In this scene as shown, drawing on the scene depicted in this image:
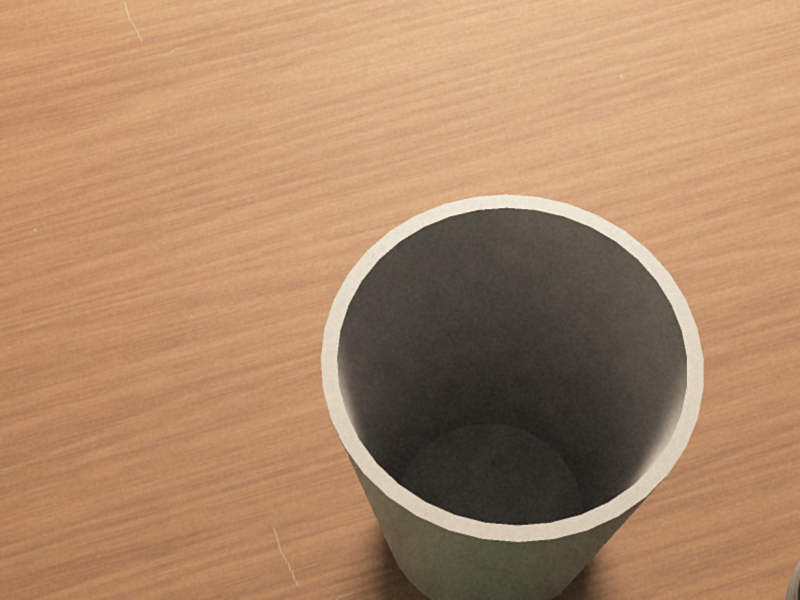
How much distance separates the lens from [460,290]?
316 mm

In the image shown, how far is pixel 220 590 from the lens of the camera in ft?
1.149

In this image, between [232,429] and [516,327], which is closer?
[516,327]

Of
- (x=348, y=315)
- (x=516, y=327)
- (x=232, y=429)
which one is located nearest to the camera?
(x=348, y=315)

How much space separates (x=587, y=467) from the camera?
1.143ft

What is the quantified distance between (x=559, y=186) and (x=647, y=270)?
0.115m

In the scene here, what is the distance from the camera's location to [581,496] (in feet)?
1.167

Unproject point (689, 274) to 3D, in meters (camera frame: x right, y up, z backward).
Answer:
(0.075, 0.007, -0.389)

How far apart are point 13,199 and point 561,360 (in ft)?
0.524

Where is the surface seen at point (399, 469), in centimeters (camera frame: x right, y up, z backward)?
(0.0, -4.0, -35.4)

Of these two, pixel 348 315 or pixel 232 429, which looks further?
pixel 232 429

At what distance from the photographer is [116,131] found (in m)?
0.410

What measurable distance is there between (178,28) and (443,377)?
146mm

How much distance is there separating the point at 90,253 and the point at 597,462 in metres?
0.145

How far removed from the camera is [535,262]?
309 millimetres

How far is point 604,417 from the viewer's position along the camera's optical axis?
331 millimetres

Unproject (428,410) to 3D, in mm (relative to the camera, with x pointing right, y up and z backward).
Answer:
(7, -26, -350)

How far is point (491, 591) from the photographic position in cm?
31.4

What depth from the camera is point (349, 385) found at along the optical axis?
0.962ft

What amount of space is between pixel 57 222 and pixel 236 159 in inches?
1.99

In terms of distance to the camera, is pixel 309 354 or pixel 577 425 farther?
pixel 309 354

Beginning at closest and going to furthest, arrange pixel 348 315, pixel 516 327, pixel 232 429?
1. pixel 348 315
2. pixel 516 327
3. pixel 232 429

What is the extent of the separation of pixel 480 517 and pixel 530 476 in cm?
1.6
